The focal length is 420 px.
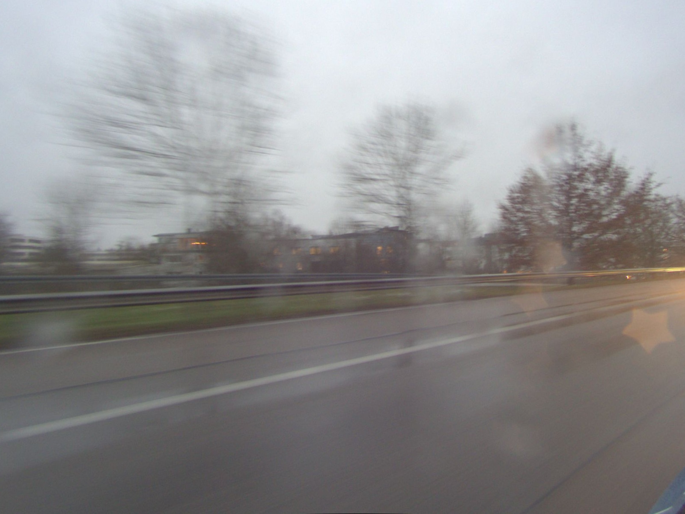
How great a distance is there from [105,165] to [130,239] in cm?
1779

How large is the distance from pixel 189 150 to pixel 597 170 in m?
31.7

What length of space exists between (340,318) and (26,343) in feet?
18.7

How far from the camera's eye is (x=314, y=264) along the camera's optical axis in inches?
1411

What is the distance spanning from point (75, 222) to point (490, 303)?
2061cm

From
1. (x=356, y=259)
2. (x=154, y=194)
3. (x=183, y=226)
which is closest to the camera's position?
(x=154, y=194)

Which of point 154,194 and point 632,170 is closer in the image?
point 154,194

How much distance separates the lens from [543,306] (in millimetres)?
12089

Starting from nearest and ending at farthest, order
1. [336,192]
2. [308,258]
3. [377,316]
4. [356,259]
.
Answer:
[377,316]
[336,192]
[308,258]
[356,259]

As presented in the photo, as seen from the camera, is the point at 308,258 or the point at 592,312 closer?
the point at 592,312

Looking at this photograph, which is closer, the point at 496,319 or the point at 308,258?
the point at 496,319

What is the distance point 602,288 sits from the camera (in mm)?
18187

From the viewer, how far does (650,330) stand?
27.0ft

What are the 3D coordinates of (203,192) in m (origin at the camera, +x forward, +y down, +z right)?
(11.76, -1.69, -3.78)

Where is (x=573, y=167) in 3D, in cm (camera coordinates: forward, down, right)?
(3407, -704, 1898)

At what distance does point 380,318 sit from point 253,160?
18.7 ft

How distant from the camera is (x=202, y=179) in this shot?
13794 mm

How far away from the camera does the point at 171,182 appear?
11.2 m

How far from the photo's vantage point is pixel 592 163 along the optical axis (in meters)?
35.2

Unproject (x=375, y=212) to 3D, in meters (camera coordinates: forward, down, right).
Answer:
(17.52, -1.77, 1.38)

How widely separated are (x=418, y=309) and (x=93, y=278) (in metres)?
15.8

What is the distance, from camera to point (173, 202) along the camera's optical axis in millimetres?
12319

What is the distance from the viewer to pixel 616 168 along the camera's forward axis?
33.4 m
